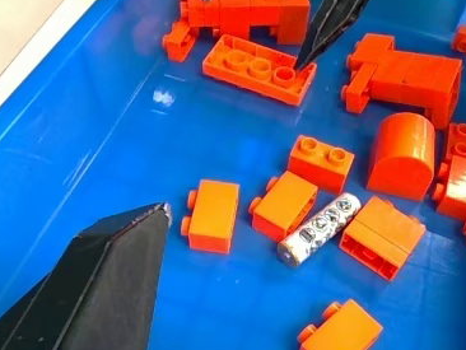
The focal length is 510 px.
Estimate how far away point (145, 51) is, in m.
0.275
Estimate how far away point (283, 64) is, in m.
0.290
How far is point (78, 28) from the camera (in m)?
0.221
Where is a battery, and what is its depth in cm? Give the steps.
Pixel: (331, 219)
Edges: (281, 260), (358, 198)
Size in pixels = √((358 − 281)² + (260 − 198)²) = 99 px
True size ≈ 4.7 cm
Depth = focal length × true size ÷ size in pixels = 510 × 4.7 ÷ 99 = 24.2 cm
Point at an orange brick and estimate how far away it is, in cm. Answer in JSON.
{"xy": [331, 346], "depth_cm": 19.4}
